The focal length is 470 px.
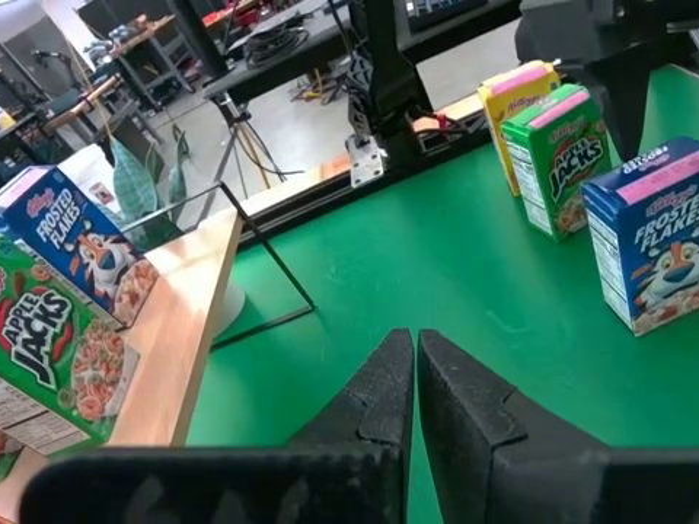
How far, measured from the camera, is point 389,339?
0.099 meters

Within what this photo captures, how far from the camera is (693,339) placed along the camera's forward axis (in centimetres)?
31.1

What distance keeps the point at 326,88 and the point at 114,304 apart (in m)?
3.542

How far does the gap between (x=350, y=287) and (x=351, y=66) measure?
0.879ft

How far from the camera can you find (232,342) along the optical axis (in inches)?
22.10

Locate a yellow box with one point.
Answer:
[520, 99]

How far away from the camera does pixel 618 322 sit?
347 mm

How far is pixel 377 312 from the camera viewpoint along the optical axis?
0.485m

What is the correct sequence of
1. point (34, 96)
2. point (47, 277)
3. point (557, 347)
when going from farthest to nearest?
point (34, 96) > point (557, 347) > point (47, 277)

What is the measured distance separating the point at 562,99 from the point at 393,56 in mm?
231

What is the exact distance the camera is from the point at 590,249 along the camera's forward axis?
16.26 inches

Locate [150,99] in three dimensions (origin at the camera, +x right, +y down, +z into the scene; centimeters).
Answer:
(-178.2, -145.8, 431.2)

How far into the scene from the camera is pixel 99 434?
28.6cm

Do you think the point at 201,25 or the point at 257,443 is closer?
the point at 257,443

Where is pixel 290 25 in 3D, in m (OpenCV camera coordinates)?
(-0.132, -0.533, 1.069)

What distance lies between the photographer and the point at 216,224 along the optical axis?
45.9 centimetres

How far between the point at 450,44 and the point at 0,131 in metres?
3.666

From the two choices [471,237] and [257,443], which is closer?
[257,443]
